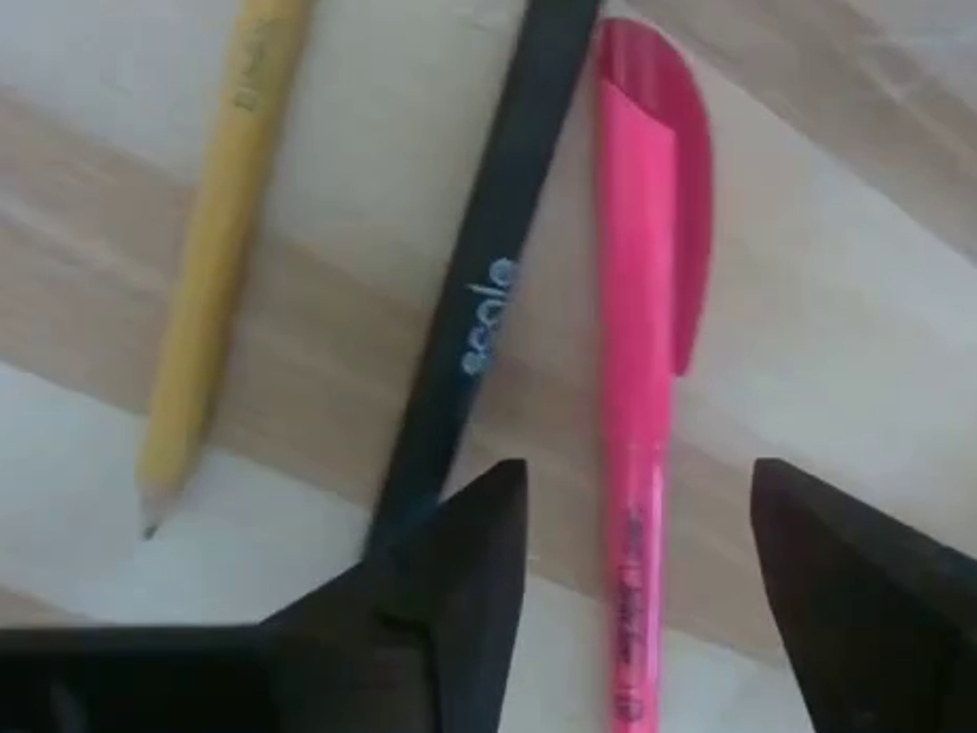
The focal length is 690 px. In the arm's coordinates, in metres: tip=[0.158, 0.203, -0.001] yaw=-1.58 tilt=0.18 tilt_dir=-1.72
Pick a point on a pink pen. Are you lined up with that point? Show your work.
Pink pen: at (643, 344)
Spot straight below the gripper: (631, 464)
Offset right in the image: about 0.001 m
Offset up in the image: about 0.022 m
Image right, in the arm's axes = (cos(yaw), sin(yaw)) = (cos(-1.58), sin(-1.58)) = (-0.009, -1.000)
Image up, in the arm's axes = (-sin(yaw), cos(yaw)) = (1.000, -0.009)
Move = offset right * image right + offset up * image up = 0.001 * (-0.009, -1.000) + 0.022 * (1.000, -0.009) = (0.022, -0.001) m
New position = tip + move = (0.158, 0.203) + (0.022, -0.001) = (0.180, 0.202) m
Distance to move = sqrt(0.022^2 + (-0.001)^2) = 0.022 m
Lined up (within 0.02 m)? 0.022 >= 0.02, so no
